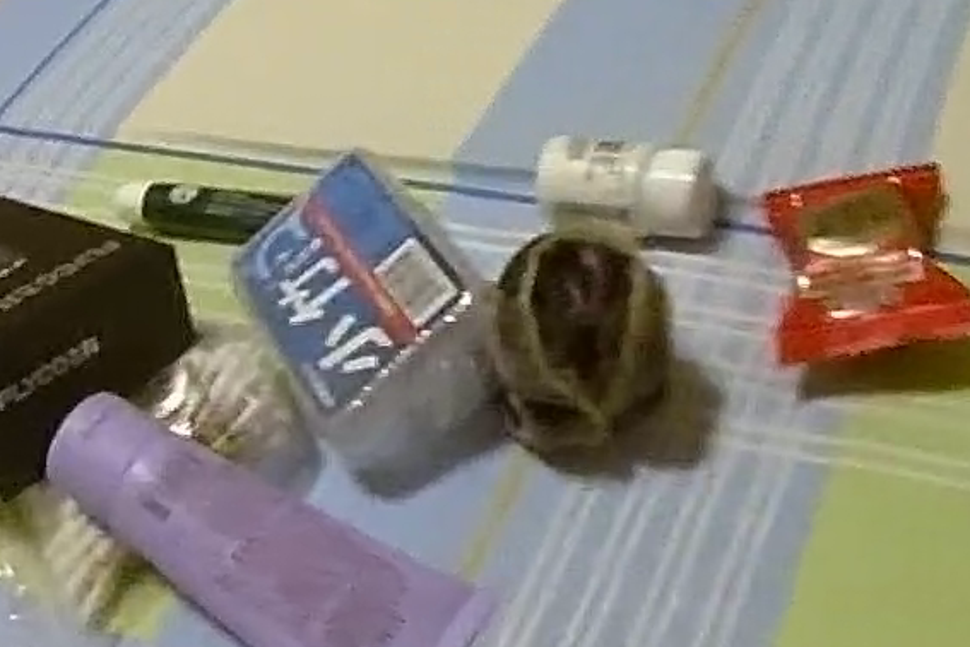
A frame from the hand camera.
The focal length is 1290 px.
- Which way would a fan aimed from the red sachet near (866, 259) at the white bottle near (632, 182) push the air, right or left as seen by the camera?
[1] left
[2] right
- 1
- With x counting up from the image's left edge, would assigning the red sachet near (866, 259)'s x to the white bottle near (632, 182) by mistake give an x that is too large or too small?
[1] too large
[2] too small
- 1
